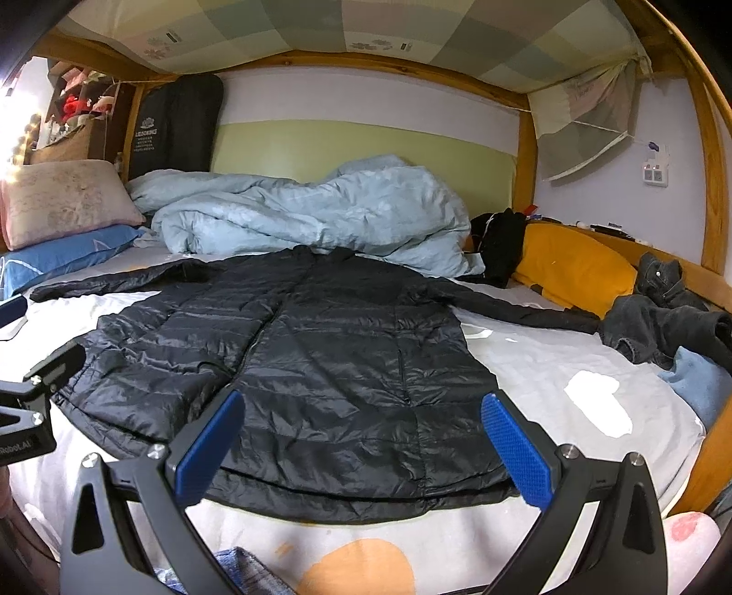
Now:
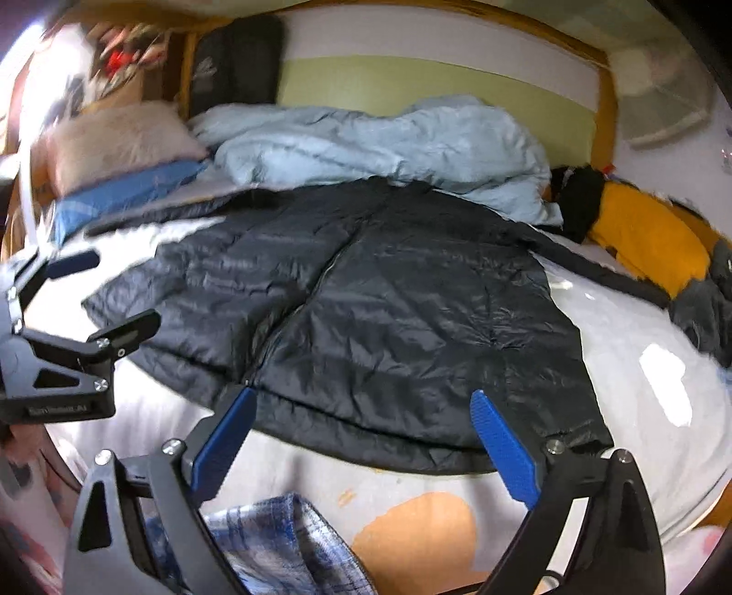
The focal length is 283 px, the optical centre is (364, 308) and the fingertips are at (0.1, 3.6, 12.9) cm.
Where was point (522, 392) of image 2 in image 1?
[436, 444]
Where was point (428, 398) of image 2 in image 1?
[344, 460]
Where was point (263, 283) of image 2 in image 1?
[194, 363]
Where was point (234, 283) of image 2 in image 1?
[169, 363]
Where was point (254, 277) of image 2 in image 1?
[185, 356]
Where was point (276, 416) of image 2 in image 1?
[214, 483]
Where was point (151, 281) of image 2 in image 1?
[94, 356]
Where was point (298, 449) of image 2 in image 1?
[235, 511]
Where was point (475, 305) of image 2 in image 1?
[389, 369]
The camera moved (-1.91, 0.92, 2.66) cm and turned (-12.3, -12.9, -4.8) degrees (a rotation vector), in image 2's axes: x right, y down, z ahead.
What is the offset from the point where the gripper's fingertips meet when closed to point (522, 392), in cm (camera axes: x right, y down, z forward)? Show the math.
Same point in image 1: (436, 444)
Lens distortion: too large to triangulate
Estimated depth ~ 16.9 cm
Right of the camera ~ 11.1 cm
Down from the camera ~ 5.9 cm
From the fingertips = (right, down, depth) - fingertips = (11.1, 5.9, 16.9) - (0.1, 3.6, 12.9) = (11.0, 2.3, 4.0) cm
Would the fingertips close on that exact spot? no
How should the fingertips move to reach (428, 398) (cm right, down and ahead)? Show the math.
Same point in image 1: (344, 460)
Lens distortion: too large to triangulate
Estimated depth ~ 16.7 cm
Right of the camera ~ 4.0 cm
Down from the camera ~ 5.6 cm
From the fingertips = (right, down, depth) - fingertips = (4.0, 5.6, 16.7) - (0.1, 3.6, 12.9) = (3.9, 2.0, 3.8) cm
Would the fingertips close on that exact spot? no
